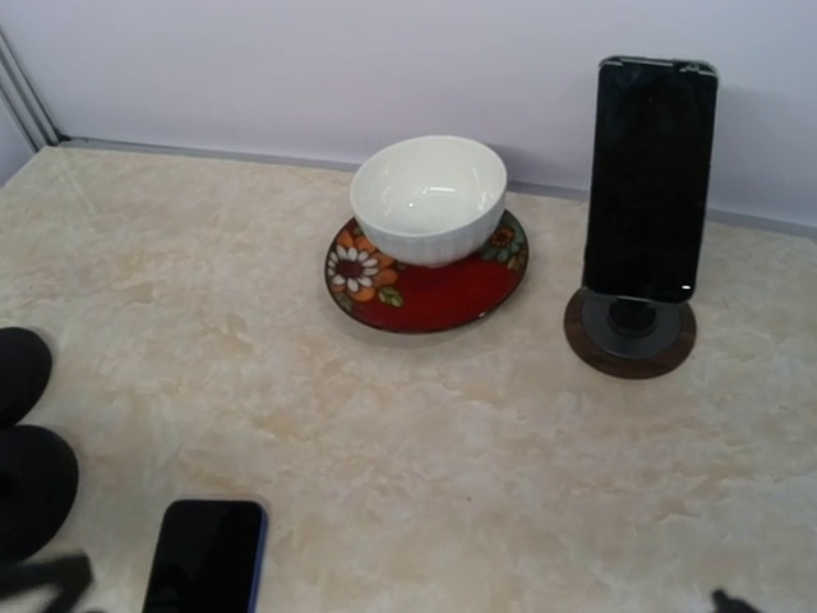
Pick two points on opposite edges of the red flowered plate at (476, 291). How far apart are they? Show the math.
Real size: about 15.4 cm
Edge pixels: (326, 280), (526, 268)
Size in pixels = sqrt((526 - 326)^2 + (280 - 268)^2) = 200 px
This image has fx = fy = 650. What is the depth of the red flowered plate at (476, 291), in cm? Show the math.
Depth = focal length * real size / size in pixels = 650 * 15.4 / 200 = 50.0 cm
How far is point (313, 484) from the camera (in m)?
0.409
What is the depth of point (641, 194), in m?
0.368
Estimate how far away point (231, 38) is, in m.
0.592
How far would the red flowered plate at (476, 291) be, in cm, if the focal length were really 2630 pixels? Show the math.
Depth = focal length * real size / size in pixels = 2630 * 15.4 / 200 = 202.5 cm
